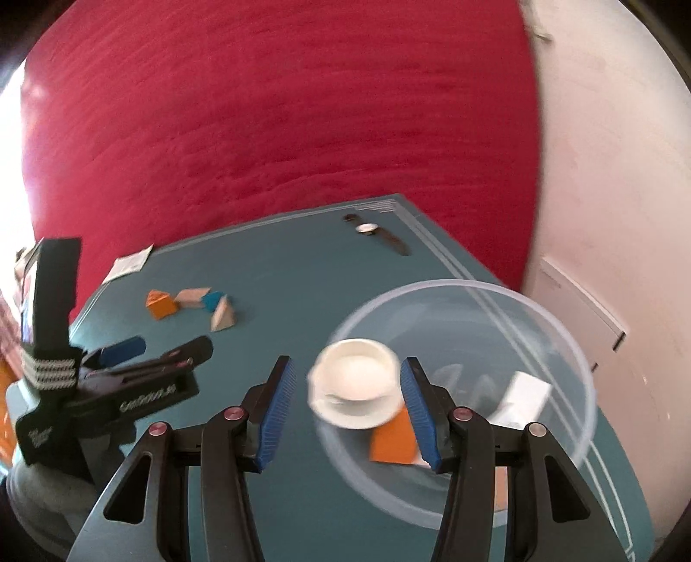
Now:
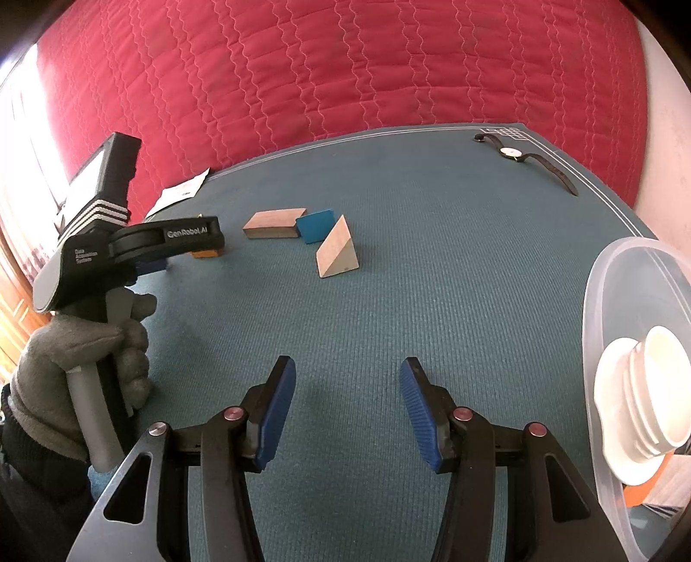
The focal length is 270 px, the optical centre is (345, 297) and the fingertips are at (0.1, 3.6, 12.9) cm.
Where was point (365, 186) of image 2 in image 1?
[249, 270]
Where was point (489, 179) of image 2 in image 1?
[342, 252]
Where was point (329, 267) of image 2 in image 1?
[216, 326]
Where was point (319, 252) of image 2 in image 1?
[212, 317]
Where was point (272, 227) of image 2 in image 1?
[189, 301]
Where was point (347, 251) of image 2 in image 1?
[227, 316]
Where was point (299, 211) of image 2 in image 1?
[206, 290]
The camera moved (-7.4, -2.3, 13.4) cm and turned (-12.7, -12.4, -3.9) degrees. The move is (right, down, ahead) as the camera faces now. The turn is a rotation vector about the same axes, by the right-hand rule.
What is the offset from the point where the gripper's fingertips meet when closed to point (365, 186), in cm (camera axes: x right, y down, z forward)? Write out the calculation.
Match in image 1: (249, 270)
Lens distortion: too large to triangulate
Estimated depth ≈ 26.4 cm
Right of the camera ≈ 2.1 cm
Down from the camera ≈ -11.6 cm
Offset = (right, down, depth) − fingertips = (2.1, -11.6, 26.4) − (0.1, 3.6, 12.9) = (2.0, -15.2, 13.5) cm
Between the fingers? no
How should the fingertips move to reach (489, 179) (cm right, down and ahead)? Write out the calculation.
Match in image 1: (342, 252)
Lens distortion: too large to triangulate
Estimated depth ≈ 23.4 cm
Right of the camera ≈ 15.2 cm
Down from the camera ≈ -12.5 cm
Offset = (right, down, depth) − fingertips = (15.2, -12.5, 23.4) − (0.1, 3.6, 12.9) = (15.1, -16.1, 10.5) cm
Between the fingers? no
